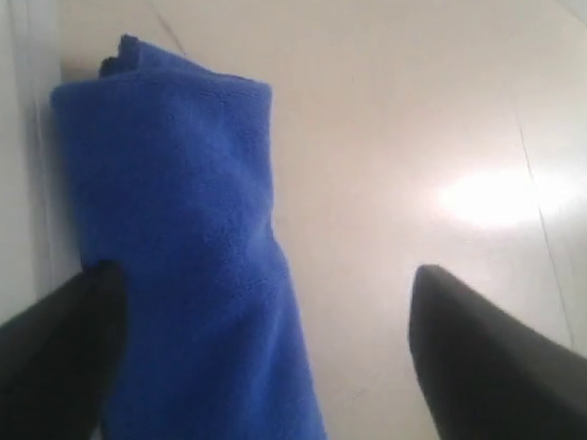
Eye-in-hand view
Estimate, in the real 3D scene, the distance from the spot at <300, 12> to the spot at <200, 39>.
1: 79 millimeters
2: 134 millimeters
Answer:
1
What depth does the camera see the cloth near <191, 252> at?
1: 164 millimeters
2: 100 millimeters
3: 61 millimeters
Answer:
1
Tell me how far into the scene the spot at <359, 405> sits, measured from the camera.
1: 382 millimeters
2: 251 millimeters
3: 164 millimeters
Answer:
2
